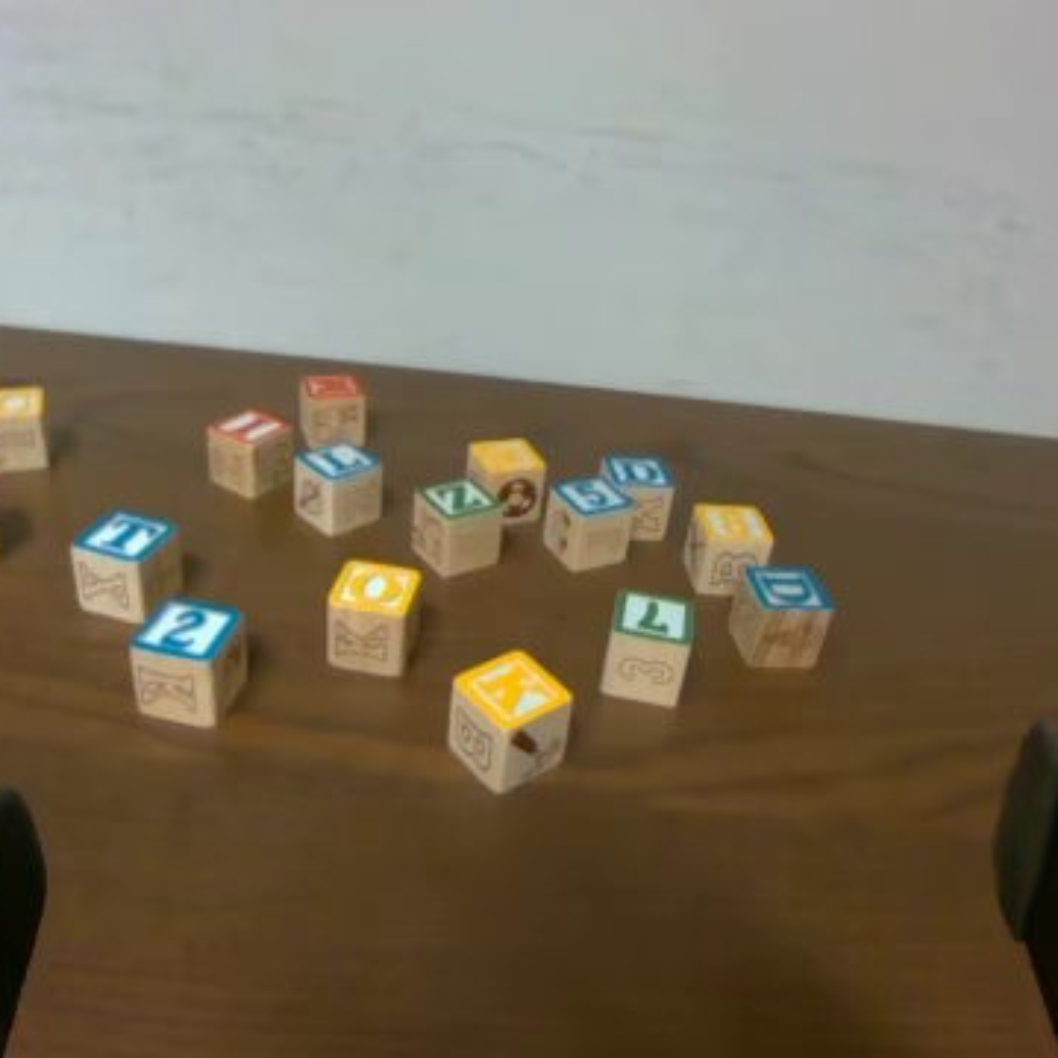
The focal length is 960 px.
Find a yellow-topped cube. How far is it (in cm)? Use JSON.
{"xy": [509, 718], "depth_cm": 30.5}
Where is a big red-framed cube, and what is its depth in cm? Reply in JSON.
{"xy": [248, 439], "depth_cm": 44.8}
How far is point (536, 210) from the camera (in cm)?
56.6
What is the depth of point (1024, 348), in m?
0.597
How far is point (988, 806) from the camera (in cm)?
33.3
